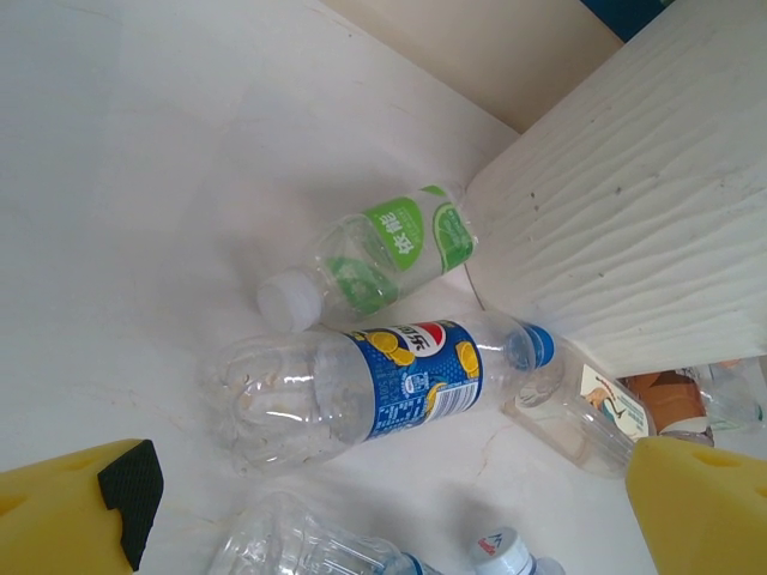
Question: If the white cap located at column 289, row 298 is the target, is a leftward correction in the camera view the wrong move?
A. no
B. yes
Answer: A

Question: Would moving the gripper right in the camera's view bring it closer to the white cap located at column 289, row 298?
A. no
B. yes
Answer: A

